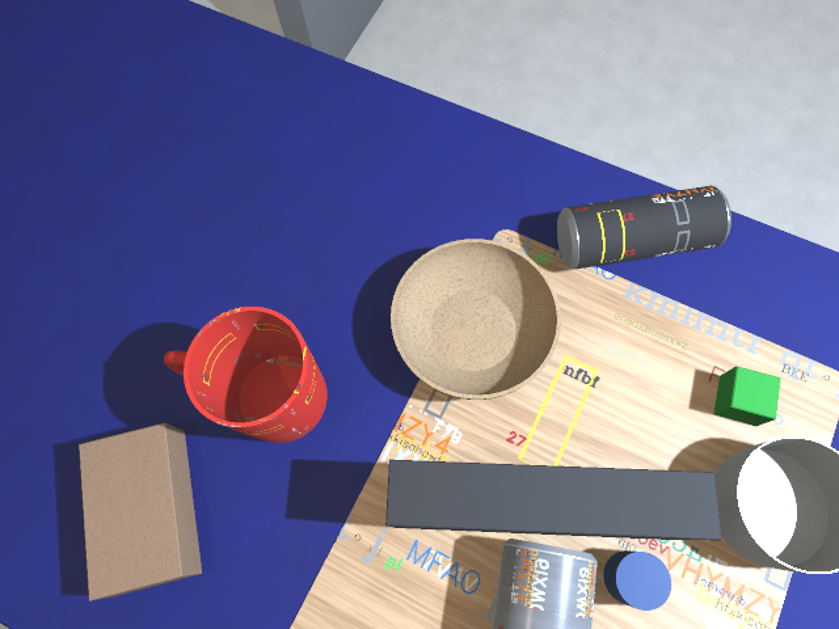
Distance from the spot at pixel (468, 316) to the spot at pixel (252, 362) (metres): 0.186
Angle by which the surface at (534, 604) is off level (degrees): 20
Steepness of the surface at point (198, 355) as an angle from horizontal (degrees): 88
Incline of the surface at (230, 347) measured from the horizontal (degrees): 88
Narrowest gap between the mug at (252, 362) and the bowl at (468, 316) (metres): 0.063
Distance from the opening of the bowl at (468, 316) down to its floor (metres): 0.036
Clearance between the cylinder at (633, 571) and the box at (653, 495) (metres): 0.009
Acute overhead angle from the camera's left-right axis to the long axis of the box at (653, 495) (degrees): 2
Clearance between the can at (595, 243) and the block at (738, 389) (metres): 0.105
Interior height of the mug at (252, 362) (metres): 0.101
